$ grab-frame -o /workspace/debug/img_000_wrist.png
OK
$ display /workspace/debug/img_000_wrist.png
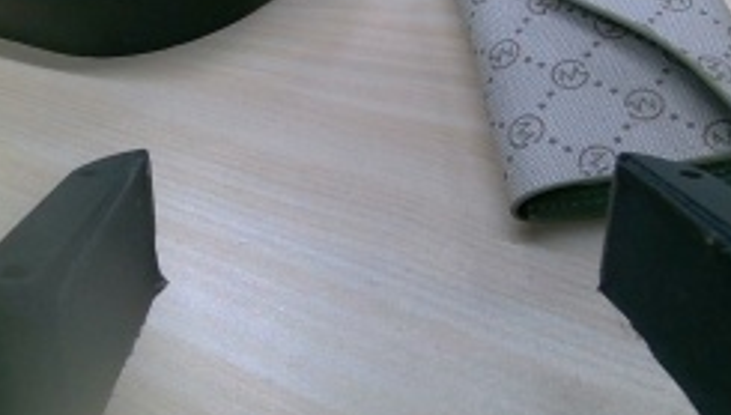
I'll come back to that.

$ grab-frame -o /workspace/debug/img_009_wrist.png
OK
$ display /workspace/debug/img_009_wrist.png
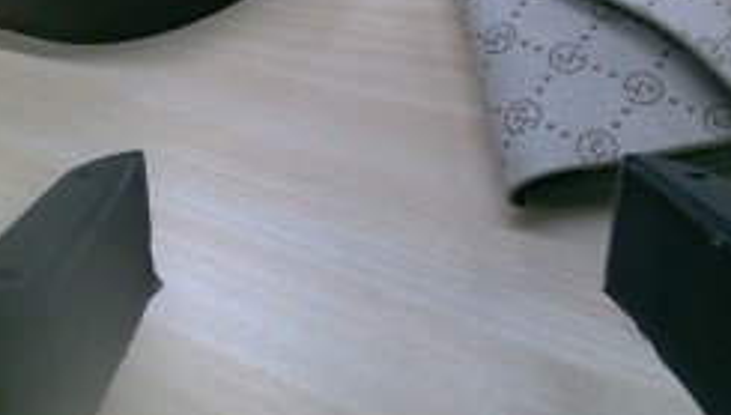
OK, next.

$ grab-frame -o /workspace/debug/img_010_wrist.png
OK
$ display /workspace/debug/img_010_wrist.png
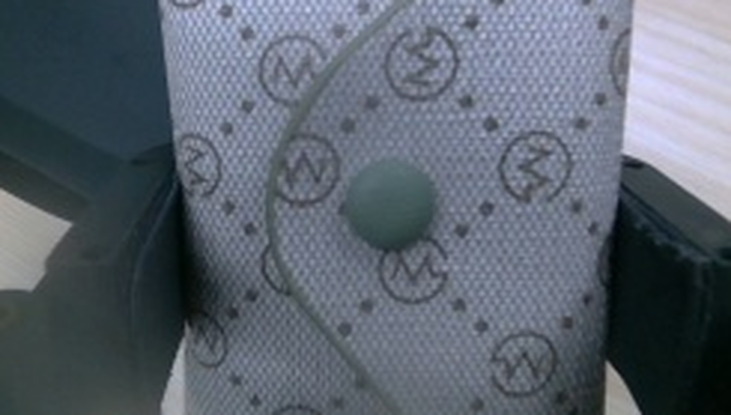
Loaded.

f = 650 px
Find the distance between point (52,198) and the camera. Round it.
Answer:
Close to 9 in.
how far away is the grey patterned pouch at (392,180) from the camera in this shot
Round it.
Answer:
3 in.
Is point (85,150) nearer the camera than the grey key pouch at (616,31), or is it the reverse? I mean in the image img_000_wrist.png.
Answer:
The grey key pouch at (616,31), by the look of it.
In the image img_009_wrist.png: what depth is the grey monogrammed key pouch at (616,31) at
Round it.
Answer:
About 6 in from the camera.
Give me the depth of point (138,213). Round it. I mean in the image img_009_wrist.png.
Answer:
Around 4 in.
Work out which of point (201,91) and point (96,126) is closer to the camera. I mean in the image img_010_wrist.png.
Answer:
The closer one is point (201,91).
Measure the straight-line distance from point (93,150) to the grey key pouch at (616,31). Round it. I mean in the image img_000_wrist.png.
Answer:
My estimate is 6 in.
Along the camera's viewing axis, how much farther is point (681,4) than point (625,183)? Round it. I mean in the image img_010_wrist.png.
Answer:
Close to 4 in.
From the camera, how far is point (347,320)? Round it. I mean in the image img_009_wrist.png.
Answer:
It's about 6 in away.
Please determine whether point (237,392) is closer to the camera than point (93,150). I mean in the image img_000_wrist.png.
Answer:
Yep
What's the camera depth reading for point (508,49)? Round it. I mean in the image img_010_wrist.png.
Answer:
I'd say 3 in.
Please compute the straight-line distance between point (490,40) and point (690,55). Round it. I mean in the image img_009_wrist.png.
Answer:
About 2 in apart.
